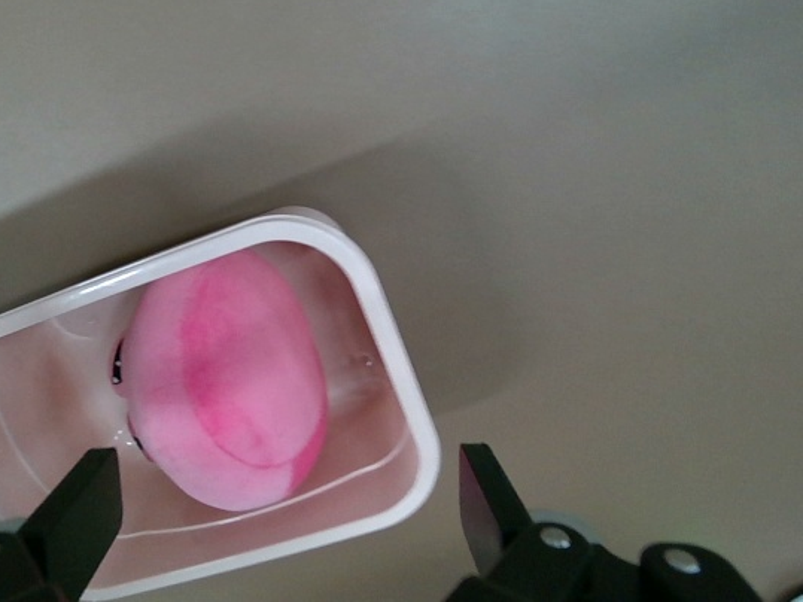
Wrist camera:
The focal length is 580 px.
- the toy forward distance from tips along the gripper's axis (cm): 20.7
- gripper advance needed to reach the box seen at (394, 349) (cm): 19.1
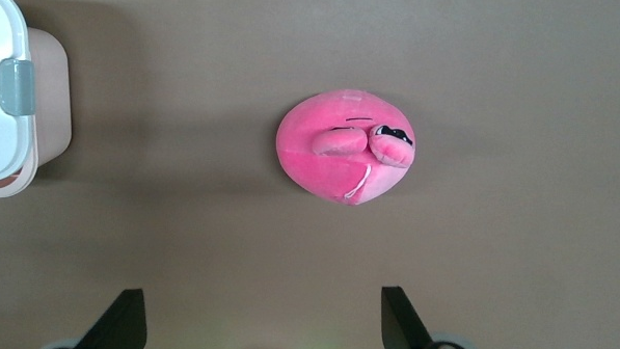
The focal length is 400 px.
- the toy seen at (346, 145) forward distance from tips along the gripper's axis (cm): 27.6
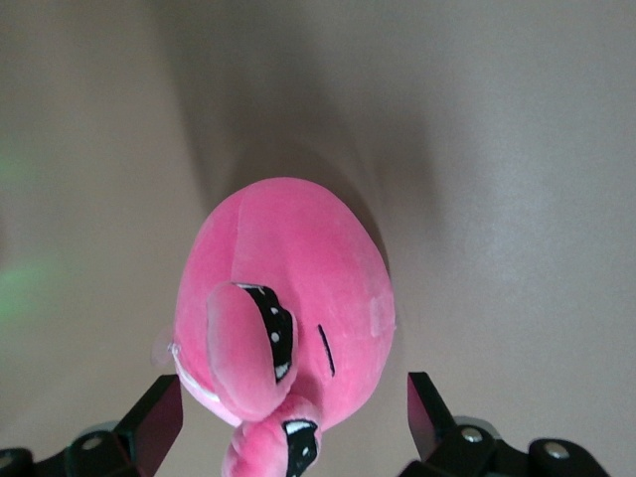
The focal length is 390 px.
- the toy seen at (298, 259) forward distance from tips along the gripper's axis (cm): 6.4
